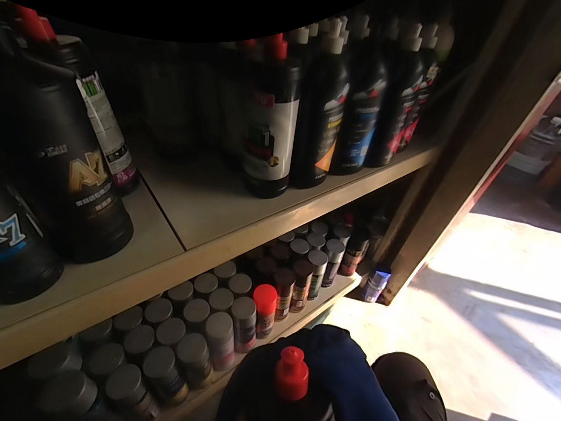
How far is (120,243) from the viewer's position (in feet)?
1.102

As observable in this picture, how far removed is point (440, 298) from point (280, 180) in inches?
43.02

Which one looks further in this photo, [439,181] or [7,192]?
[439,181]

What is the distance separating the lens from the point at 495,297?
1.176m

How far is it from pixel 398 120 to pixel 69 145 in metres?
0.521

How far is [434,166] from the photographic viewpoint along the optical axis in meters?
0.737

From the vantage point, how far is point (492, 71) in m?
0.581

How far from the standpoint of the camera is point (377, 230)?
95.2 cm

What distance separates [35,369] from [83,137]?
17.35 inches

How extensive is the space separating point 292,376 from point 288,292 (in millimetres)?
554

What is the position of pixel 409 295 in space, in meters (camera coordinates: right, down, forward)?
(0.566, 0.373, 1.132)

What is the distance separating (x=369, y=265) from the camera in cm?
102.5

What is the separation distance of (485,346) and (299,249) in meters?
0.841

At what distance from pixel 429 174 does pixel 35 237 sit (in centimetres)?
85.7

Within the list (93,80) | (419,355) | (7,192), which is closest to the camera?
(7,192)

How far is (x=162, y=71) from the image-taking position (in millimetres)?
407

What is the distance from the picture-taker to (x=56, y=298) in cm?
29.5

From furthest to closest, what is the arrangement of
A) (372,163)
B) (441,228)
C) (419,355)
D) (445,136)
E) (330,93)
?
(419,355), (441,228), (445,136), (372,163), (330,93)

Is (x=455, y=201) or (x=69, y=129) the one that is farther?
(x=455, y=201)

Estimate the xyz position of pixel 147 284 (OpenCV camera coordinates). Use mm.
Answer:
(-169, 94, 329)

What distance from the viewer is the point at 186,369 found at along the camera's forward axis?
1.891ft

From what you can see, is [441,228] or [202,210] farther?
[441,228]

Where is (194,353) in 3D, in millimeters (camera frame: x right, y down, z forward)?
(-190, 316, 573)
